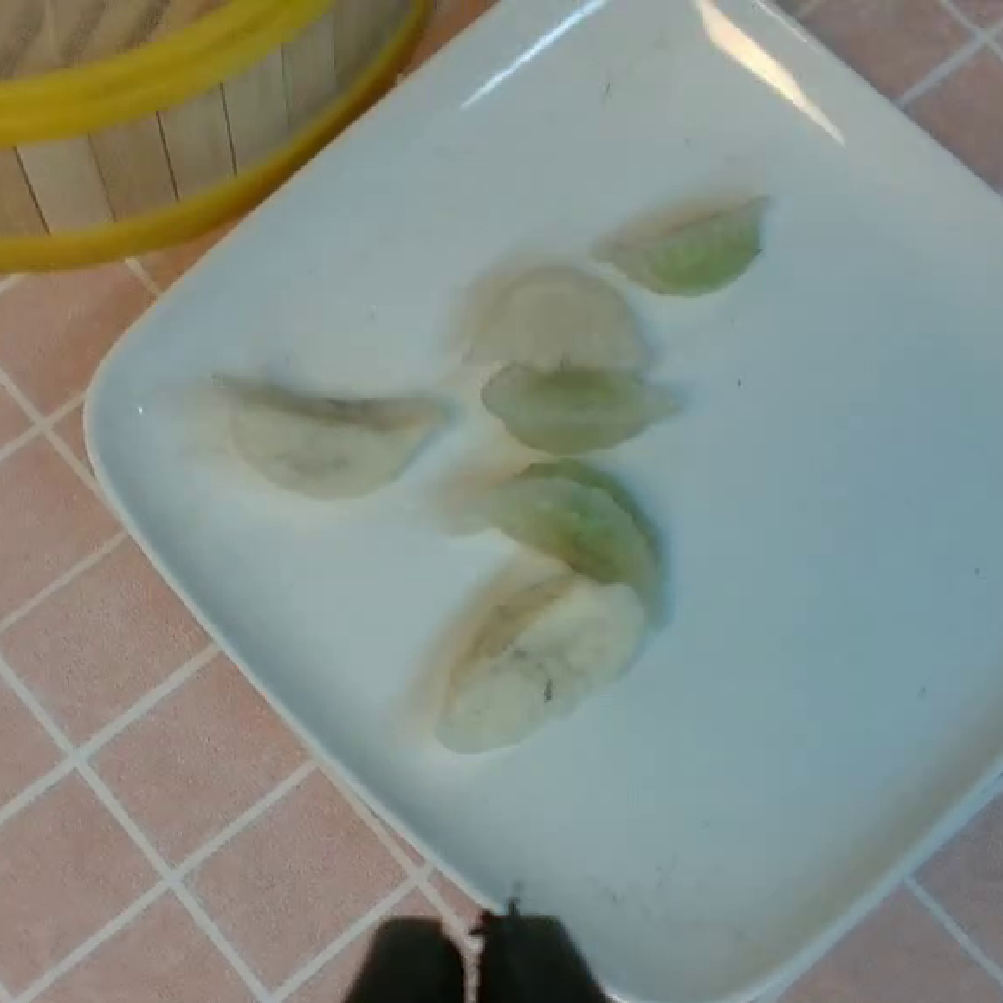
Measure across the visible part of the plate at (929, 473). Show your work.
True size ≈ 23.8 cm
Edge pixels: (301, 174), (998, 770)
Size in pixels = √((998 - 301)² + (770 - 174)²) = 917 px
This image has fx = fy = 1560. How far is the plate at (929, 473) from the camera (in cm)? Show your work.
Distance = focal length × true size / size in pixels = 1560 × 23.8 / 917 = 40.5 cm
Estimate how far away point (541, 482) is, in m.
0.393
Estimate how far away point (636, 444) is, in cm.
41.8
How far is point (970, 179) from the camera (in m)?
0.428
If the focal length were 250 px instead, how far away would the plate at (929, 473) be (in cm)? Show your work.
Distance = focal length × true size / size in pixels = 250 × 23.8 / 917 = 6.5 cm
